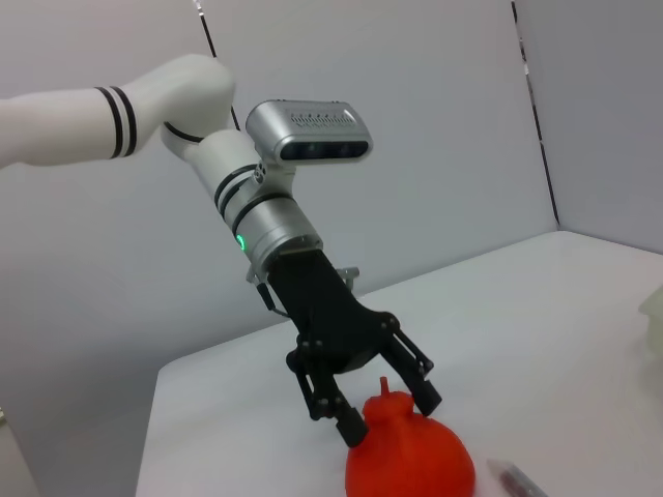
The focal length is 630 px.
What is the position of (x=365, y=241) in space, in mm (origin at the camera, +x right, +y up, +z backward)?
(38, 12, -885)

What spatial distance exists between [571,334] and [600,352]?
0.162 feet

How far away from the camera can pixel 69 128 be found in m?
0.462

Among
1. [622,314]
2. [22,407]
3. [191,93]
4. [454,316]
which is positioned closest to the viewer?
[191,93]

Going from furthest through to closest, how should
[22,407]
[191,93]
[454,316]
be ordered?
[22,407] → [454,316] → [191,93]

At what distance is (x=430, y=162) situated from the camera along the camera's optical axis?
87.9cm

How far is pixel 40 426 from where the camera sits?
830 millimetres

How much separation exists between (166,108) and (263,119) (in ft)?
0.395

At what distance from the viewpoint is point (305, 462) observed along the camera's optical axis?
1.676 feet

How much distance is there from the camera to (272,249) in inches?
17.91

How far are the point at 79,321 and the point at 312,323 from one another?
1.651 ft

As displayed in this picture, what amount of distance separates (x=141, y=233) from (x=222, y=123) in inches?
12.71

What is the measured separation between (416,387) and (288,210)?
0.162 metres

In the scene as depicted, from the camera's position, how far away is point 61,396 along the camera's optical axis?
2.718 ft

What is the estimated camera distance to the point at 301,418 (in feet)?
1.911

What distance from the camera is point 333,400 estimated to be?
0.406 meters

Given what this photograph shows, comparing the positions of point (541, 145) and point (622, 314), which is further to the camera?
point (541, 145)

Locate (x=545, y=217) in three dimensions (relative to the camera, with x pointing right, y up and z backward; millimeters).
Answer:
(305, 47, -930)

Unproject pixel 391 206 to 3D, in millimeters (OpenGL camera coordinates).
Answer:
(74, 61, -882)

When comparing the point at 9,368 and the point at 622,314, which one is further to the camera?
the point at 9,368

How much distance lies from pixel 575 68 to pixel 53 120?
60.1 cm

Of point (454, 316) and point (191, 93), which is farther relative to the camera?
point (454, 316)

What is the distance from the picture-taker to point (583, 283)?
0.711m
